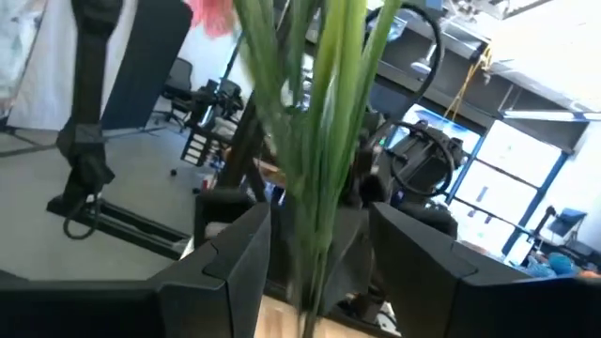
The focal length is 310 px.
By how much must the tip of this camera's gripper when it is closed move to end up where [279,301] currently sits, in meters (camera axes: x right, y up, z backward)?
(-0.047, -0.246, -0.485)

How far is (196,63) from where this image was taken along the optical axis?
373.3cm

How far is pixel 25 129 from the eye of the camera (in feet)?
8.014

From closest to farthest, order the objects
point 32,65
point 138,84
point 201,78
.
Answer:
1. point 32,65
2. point 138,84
3. point 201,78

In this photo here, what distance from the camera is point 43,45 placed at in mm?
2191

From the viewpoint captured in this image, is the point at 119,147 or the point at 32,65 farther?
the point at 119,147

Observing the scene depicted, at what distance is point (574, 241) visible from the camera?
3.380 meters

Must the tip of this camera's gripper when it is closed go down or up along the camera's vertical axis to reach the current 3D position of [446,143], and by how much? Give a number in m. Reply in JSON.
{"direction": "up", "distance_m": 0.055}

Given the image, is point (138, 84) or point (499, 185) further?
point (499, 185)

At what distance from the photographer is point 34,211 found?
171.5 centimetres

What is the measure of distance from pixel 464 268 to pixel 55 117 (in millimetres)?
3261

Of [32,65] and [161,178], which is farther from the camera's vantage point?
[161,178]

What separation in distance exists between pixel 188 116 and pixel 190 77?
8.036ft

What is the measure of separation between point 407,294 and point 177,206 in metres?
2.577

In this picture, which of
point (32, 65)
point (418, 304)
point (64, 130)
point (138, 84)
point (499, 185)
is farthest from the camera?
point (499, 185)

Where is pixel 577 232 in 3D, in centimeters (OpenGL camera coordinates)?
(318.2, -74.8, -342.7)

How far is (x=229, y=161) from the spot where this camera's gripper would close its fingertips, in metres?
0.452

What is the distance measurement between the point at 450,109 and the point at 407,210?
4.543 meters

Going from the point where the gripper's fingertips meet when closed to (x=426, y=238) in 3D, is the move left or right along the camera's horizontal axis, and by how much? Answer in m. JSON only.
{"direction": "right", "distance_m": 0.022}

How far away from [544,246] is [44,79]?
5.100m

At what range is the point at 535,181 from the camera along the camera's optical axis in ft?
14.201

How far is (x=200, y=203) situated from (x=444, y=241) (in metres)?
0.189

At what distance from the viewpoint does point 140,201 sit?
224.5 centimetres

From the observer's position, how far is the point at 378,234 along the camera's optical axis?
0.097 metres

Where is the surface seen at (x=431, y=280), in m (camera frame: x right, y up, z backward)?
(0.030, -0.025, -0.068)

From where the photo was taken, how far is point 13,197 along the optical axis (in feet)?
5.758

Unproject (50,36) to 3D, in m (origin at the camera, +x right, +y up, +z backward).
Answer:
(-1.814, 0.955, -2.207)
